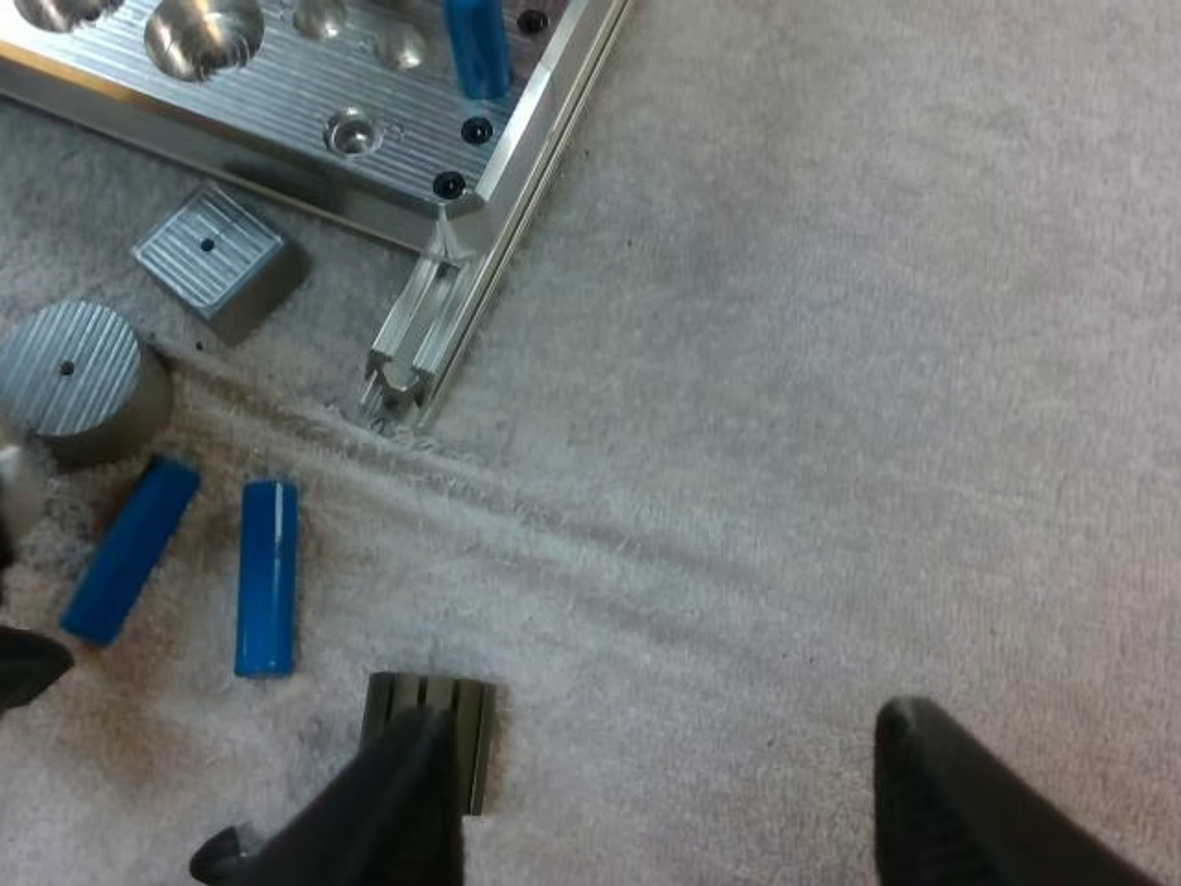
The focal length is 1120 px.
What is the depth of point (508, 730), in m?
0.371
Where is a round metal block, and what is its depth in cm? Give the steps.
Position in the image: (83, 386)
Edge pixels: (22, 324), (140, 443)
Apparent size = sqrt((140 - 22)^2 + (443 - 324)^2) = 168 px
Actual size: about 5.5 cm
Depth = focal length * actual size / apparent size = 1120 * 5.5 / 168 = 36.7 cm
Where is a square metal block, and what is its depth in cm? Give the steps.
Position in the image: (214, 253)
Edge pixels: (183, 300), (263, 220)
Apparent size = sqrt((263 - 183)^2 + (300 - 220)^2) = 113 px
Actual size: about 3.9 cm
Depth = focal length * actual size / apparent size = 1120 * 3.9 / 113 = 38.7 cm
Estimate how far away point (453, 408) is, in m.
0.406
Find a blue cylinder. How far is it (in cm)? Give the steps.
Position in the image: (268, 562)
Edge pixels: (263, 675), (272, 480)
Apparent size = sqrt((272 - 263)^2 + (675 - 480)^2) = 195 px
Actual size: about 6.5 cm
Depth = focal length * actual size / apparent size = 1120 * 6.5 / 195 = 37.3 cm
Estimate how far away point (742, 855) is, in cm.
35.9
